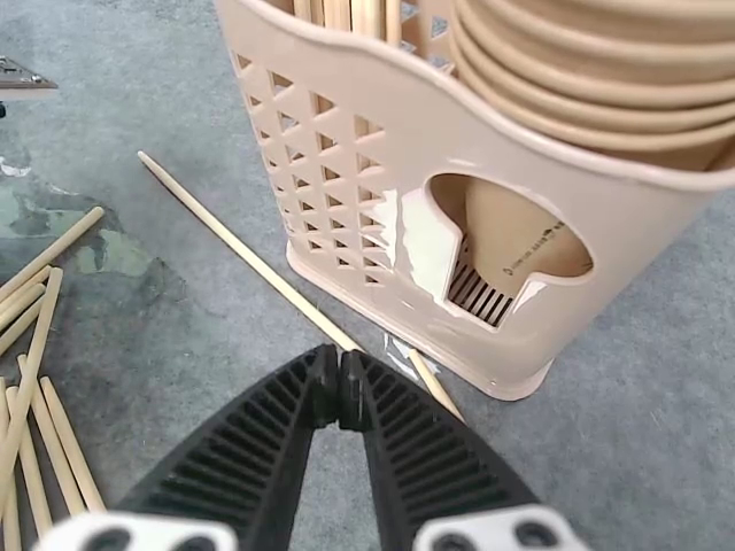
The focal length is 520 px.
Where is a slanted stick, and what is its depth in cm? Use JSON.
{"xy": [29, 462], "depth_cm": 22.4}
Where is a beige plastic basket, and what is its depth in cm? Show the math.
Location: (373, 138)
Edges: (232, 56), (621, 288)
Size in pixels = sqrt((621 - 232)^2 + (288 - 56)^2) = 453 px
Physical size ≈ 13.2 cm
Distance = focal length * physical size / size in pixels = 520 * 13.2 / 453 = 15.2 cm
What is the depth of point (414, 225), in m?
0.168
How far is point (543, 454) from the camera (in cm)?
22.9
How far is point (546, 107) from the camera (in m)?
0.106
